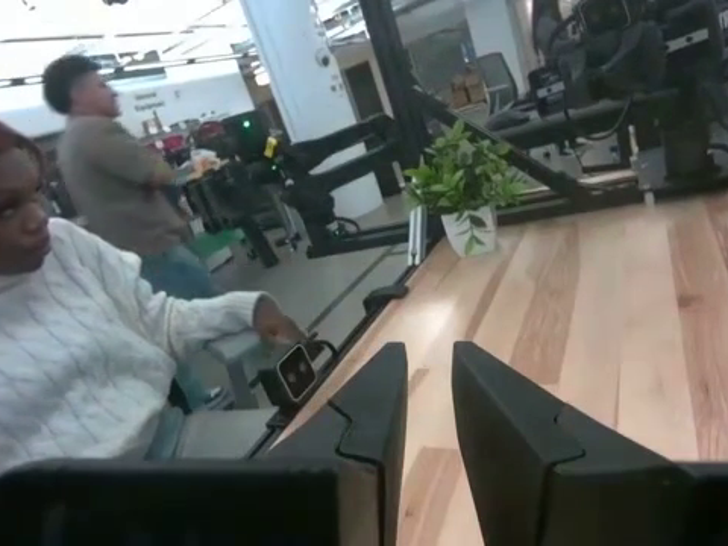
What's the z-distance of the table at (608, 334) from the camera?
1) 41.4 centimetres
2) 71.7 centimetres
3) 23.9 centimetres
1
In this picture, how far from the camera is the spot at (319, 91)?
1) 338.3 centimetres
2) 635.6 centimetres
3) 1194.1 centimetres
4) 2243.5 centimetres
1
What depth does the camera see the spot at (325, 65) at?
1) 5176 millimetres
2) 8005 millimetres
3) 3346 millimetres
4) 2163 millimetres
3
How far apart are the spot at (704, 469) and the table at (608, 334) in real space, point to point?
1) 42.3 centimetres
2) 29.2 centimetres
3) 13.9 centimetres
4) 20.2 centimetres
1
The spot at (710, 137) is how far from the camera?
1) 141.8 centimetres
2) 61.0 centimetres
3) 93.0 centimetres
2
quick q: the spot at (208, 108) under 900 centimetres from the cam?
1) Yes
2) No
1
